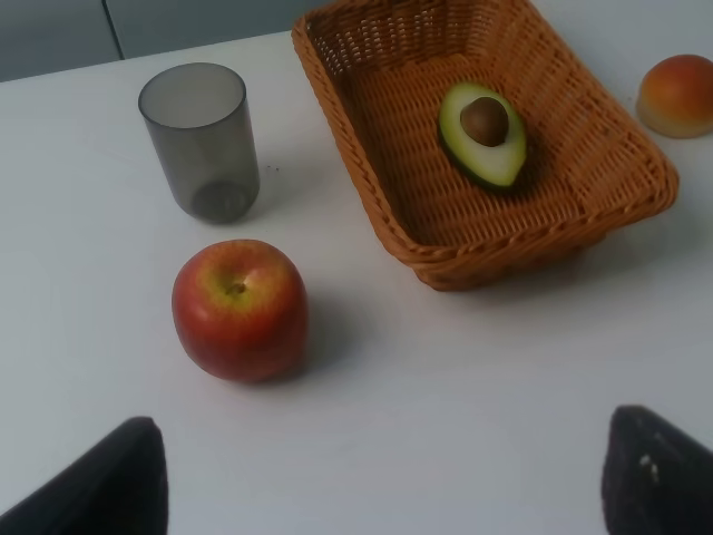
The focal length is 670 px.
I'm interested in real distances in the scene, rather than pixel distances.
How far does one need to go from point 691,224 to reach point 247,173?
32.9cm

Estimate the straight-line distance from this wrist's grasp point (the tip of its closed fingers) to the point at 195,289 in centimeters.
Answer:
27.7

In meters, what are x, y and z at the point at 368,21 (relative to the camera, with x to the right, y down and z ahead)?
(0.004, -0.209, 0.568)

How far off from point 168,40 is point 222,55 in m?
0.100

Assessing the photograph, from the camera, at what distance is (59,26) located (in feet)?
2.152

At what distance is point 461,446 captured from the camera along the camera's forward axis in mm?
400

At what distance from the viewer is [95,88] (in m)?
0.597

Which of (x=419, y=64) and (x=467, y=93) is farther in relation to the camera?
(x=419, y=64)

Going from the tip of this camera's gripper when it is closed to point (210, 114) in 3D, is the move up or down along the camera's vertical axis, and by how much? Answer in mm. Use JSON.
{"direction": "up", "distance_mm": 136}

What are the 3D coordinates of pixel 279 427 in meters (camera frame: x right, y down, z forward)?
(-0.050, 0.093, 0.405)

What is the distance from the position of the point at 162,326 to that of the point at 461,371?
0.650ft

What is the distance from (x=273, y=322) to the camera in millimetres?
378

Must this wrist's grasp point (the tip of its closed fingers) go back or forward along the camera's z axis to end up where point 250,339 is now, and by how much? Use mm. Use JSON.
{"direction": "forward", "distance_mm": 252}

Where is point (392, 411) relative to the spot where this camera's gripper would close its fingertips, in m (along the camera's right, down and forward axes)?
(0.015, 0.055, 0.288)

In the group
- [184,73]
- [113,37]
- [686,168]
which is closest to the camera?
[184,73]

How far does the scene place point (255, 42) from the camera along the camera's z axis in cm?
64.2

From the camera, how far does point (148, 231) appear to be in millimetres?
498

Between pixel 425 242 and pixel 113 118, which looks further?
pixel 113 118

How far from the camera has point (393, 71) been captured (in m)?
0.591

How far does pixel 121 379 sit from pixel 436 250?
21.1 cm

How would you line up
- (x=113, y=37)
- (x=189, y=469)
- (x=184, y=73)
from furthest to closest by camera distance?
(x=113, y=37)
(x=184, y=73)
(x=189, y=469)

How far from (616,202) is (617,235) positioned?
4.2cm

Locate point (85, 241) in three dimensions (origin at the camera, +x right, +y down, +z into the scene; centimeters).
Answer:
(-20.1, -2.2, 49.1)

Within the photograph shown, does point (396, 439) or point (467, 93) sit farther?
point (467, 93)

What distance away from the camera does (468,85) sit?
50.9 cm

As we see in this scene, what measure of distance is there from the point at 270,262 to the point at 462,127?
187 millimetres

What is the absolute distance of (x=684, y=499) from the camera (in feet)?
0.314
